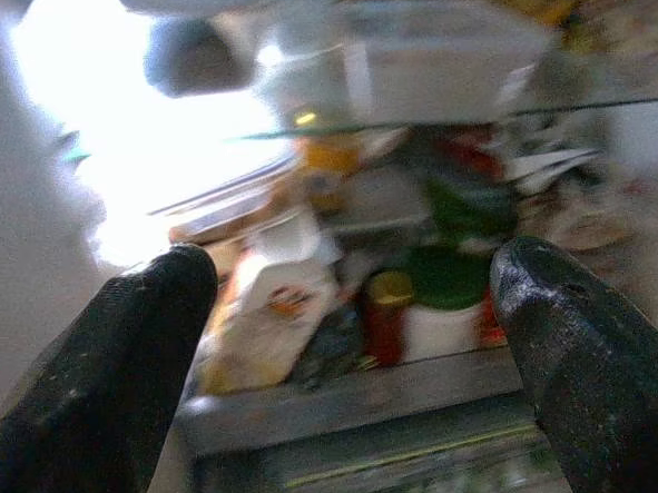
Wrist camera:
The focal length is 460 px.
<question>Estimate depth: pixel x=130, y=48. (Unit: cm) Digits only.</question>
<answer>27.4</answer>
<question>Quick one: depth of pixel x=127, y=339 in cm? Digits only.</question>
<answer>6.4</answer>
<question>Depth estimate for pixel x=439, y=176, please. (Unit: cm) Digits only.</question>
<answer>48.7</answer>
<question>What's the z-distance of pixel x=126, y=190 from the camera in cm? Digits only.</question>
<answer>32.3</answer>
